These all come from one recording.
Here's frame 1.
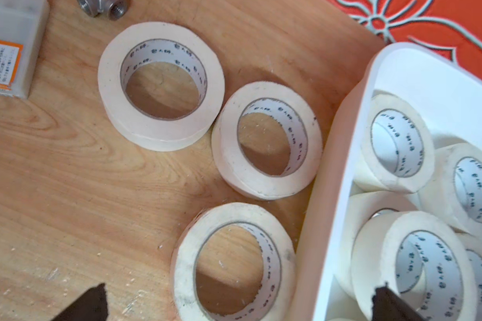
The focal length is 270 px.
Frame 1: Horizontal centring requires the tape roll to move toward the right.
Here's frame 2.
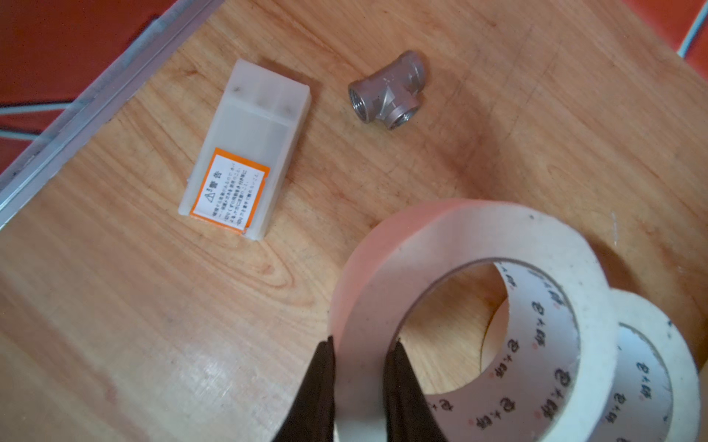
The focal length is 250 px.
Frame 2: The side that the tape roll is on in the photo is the right.
